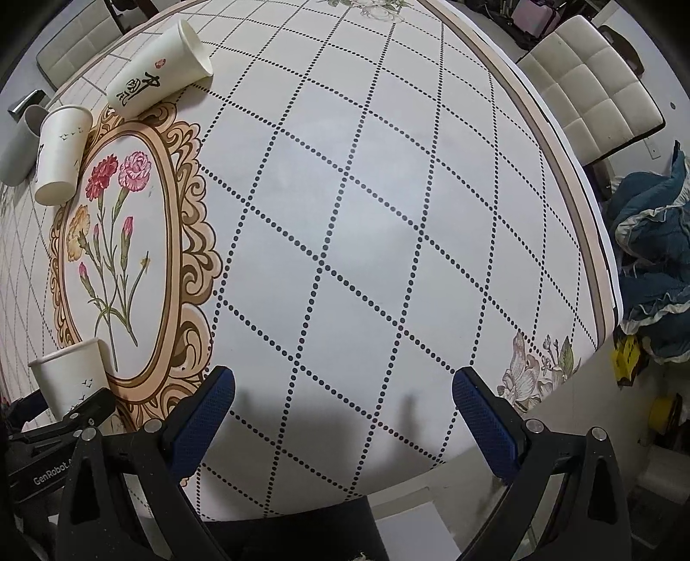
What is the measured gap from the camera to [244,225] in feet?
0.528

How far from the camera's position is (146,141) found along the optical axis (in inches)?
6.20

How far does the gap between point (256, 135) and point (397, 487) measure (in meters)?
0.283

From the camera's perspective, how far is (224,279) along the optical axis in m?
0.159

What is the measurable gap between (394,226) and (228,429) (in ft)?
0.584

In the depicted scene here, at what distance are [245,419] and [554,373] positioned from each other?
25.3cm

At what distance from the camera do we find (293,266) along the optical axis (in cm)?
16.2

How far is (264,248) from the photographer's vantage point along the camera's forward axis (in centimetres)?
16.1

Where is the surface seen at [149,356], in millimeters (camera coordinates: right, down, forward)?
(-141, 46, 152)

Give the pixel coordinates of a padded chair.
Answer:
[591,99]

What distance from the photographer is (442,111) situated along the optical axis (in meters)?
0.176

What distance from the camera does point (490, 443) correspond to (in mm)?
71

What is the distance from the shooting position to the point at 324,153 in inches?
6.57

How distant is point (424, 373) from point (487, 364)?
0.167 ft

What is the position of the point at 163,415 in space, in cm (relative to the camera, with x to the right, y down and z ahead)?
(-13.5, 9.2, 15.1)
